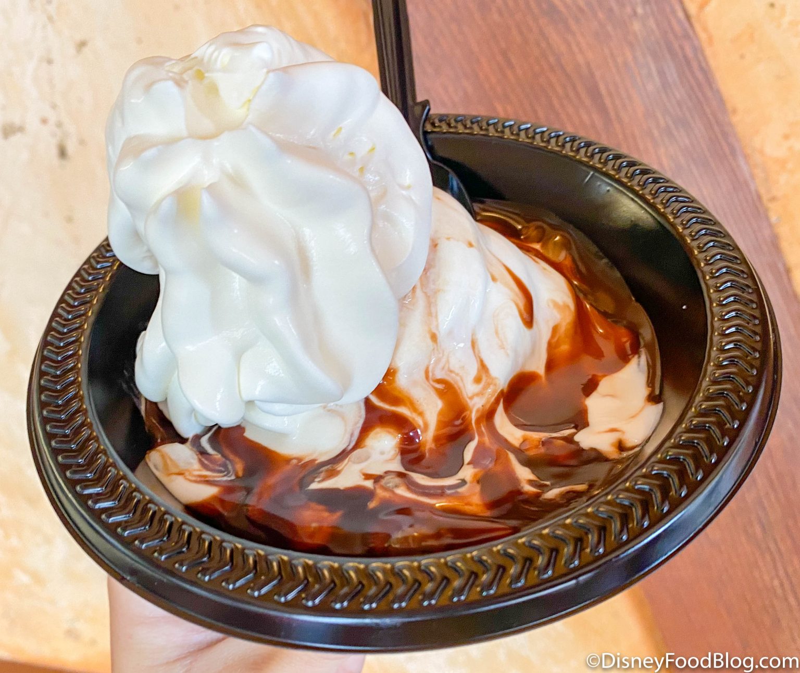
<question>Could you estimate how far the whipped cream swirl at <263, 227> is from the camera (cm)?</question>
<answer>Somewhere near 23.9 cm.</answer>
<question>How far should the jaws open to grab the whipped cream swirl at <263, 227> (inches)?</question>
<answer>About 2.9 in.</answer>
